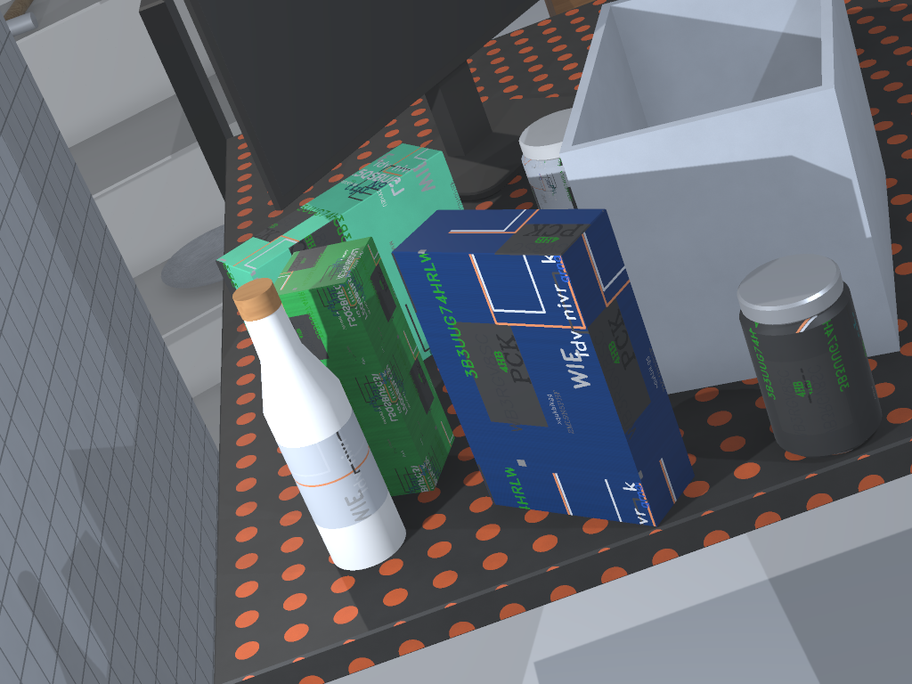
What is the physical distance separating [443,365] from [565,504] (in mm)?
135

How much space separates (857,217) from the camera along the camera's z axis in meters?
1.191

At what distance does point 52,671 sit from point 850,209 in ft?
2.580

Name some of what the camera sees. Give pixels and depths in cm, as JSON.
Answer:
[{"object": "jar", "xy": [809, 355], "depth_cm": 111.3}, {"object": "bottle", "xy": [320, 437], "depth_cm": 118.2}]

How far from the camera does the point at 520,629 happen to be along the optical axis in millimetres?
2323

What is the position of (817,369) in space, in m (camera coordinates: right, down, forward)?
(0.244, 0.018, 1.118)

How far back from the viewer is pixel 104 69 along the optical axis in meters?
3.007

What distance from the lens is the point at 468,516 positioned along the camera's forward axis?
4.101ft

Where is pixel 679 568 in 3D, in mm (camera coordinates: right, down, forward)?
(312, 317, 2318)

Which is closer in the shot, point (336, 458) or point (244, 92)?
point (336, 458)

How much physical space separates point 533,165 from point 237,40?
0.307m

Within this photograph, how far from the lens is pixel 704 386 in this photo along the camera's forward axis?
1.290 metres

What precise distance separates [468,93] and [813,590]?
834 millimetres

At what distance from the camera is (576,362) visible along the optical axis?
110.6cm

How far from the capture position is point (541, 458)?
3.891 ft

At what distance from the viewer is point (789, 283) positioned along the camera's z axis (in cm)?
112.3

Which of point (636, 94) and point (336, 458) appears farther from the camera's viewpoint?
point (636, 94)
